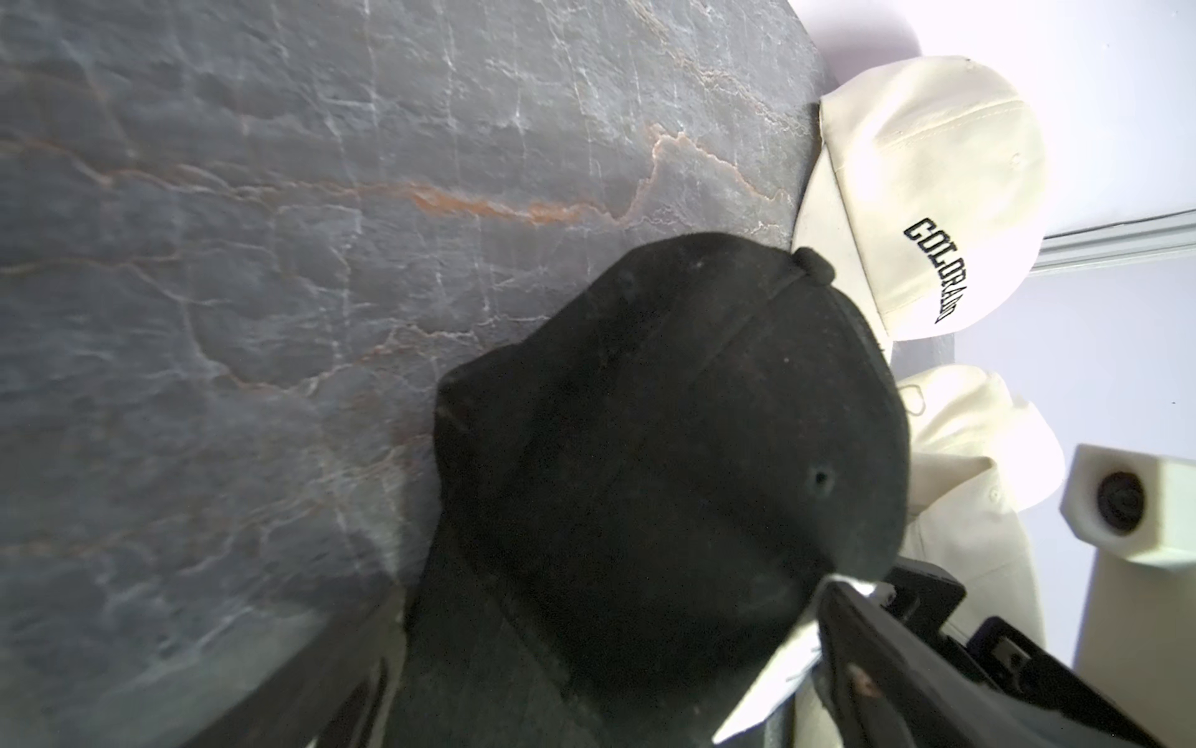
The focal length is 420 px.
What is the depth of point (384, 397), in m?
0.10
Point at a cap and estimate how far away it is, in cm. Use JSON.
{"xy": [919, 211], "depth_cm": 25.1}
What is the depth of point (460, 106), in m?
0.11
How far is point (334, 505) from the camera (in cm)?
9.1
